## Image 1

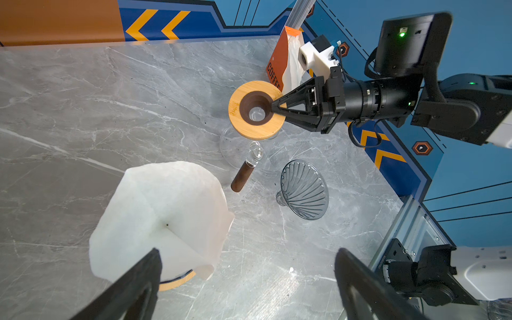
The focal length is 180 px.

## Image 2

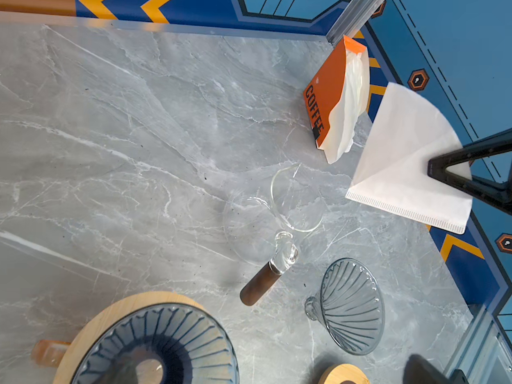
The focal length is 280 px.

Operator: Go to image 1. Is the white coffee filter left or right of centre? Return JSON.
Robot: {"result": "left"}
